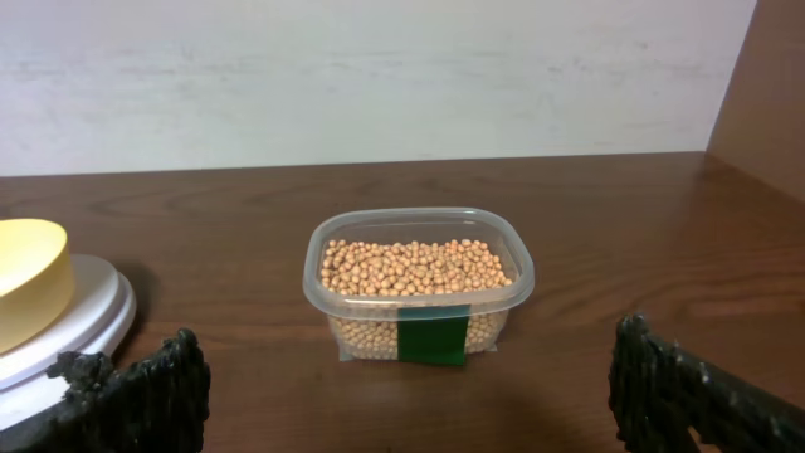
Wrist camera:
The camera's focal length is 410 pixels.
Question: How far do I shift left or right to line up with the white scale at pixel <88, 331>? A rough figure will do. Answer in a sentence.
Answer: The sideways correction needed to align the end effector with the white scale at pixel <88, 331> is 0.22 m to the left.

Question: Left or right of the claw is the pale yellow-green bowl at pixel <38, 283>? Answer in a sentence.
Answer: Relative to my fingers, the pale yellow-green bowl at pixel <38, 283> is on my left.

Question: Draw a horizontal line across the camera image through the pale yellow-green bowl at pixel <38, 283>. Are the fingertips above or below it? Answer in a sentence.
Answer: The fingertips appear below the pale yellow-green bowl at pixel <38, 283> in the camera image.

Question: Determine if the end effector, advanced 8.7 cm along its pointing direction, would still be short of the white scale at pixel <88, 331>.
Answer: Yep

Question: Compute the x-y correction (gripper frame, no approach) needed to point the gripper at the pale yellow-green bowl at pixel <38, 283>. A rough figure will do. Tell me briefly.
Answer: You'd move 0.23 m to the left and 0.07 m down.

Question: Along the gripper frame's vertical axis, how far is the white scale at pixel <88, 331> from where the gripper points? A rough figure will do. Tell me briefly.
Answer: Shift 0.11 m down.

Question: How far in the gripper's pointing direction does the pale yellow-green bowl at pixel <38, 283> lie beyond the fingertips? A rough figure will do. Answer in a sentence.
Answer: For the fingertips to be even with the pale yellow-green bowl at pixel <38, 283>, the arm must advance 0.15 m.

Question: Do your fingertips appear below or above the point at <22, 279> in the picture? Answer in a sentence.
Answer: The fingertips appear below the point at <22, 279> in the picture.

